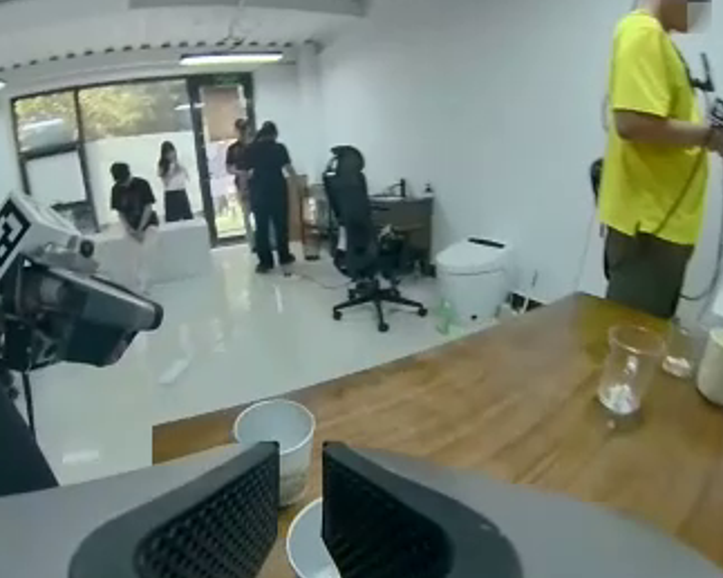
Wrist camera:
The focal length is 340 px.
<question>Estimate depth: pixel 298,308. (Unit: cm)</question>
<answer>258.8 cm.</answer>
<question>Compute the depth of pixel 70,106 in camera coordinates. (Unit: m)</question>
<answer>3.141 m.</answer>
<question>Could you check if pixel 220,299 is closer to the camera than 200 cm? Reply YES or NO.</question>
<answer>NO.</answer>
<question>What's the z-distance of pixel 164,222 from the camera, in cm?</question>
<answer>348.3 cm.</answer>
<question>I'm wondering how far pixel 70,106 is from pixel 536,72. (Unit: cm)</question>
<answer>532.9 cm.</answer>
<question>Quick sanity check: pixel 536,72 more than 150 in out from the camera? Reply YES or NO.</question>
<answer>NO.</answer>
